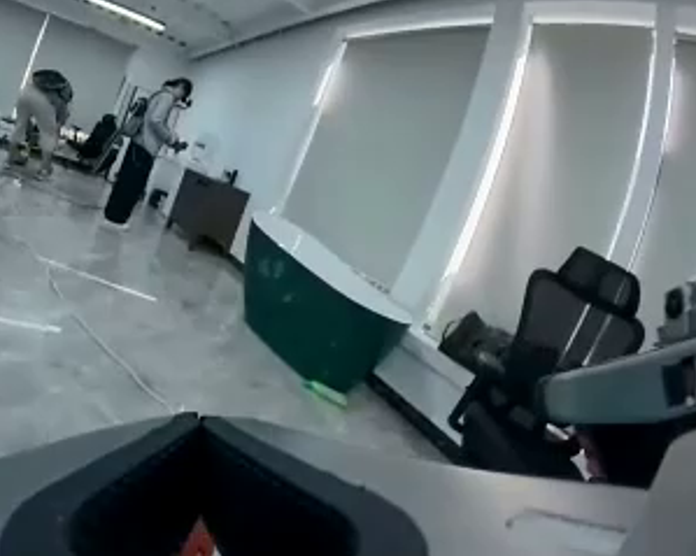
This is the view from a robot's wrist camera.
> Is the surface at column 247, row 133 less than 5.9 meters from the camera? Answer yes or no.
Yes.
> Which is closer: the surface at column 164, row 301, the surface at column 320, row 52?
The surface at column 164, row 301.
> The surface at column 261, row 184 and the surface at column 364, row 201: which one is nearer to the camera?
The surface at column 364, row 201.
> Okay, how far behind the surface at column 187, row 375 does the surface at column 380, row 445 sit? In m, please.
Roughly 0.34 meters.
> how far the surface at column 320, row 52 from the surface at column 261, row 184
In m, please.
Roughly 1.53 meters.
